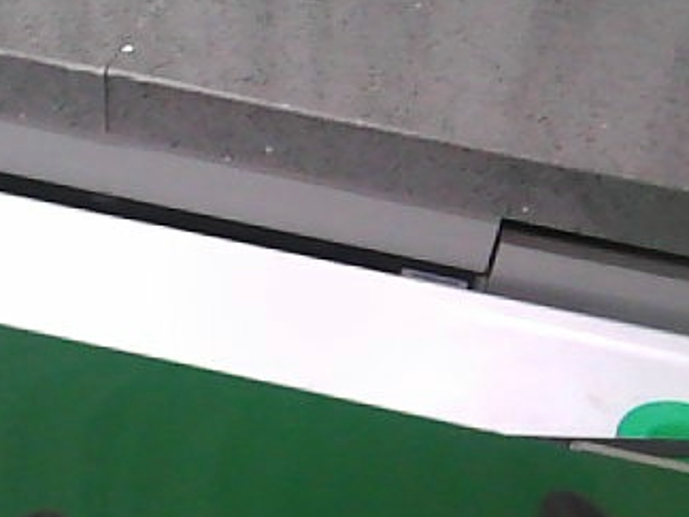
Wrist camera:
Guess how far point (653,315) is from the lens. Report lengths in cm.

Depth: 60.1 cm.

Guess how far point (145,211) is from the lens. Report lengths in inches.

Somewhere near 24.0 in.

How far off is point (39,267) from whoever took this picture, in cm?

Around 55.6 cm.

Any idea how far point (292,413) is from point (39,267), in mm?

The distance is about 218 mm.

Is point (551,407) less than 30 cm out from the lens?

No.

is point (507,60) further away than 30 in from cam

No.

